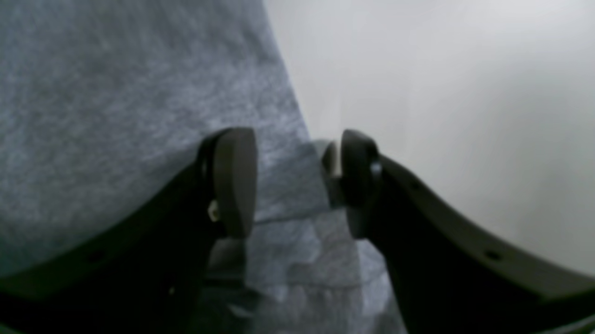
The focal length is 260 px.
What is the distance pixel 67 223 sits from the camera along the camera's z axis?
5.12 inches

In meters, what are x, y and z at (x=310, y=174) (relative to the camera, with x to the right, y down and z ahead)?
(0.006, 0.004, 0.135)

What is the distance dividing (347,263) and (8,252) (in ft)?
0.58

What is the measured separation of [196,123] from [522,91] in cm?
17.9

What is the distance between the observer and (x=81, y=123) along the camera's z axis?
0.393 ft

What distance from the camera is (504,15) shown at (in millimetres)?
134

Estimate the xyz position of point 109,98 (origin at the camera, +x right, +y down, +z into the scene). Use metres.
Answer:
(-0.089, -0.033, 0.119)

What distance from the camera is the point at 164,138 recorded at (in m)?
0.13

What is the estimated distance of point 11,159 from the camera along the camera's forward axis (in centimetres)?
12.0

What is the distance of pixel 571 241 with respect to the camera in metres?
0.17

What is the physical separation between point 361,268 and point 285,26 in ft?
0.43

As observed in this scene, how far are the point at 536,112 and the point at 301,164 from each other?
14.0cm

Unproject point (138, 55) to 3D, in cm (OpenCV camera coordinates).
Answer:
(-7.3, -5.2, 11.6)

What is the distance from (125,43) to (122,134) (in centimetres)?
4.2

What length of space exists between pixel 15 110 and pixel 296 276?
6.14 inches

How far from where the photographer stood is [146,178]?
13.0 centimetres

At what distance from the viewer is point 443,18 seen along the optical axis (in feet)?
0.43

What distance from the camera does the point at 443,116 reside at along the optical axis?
140 millimetres
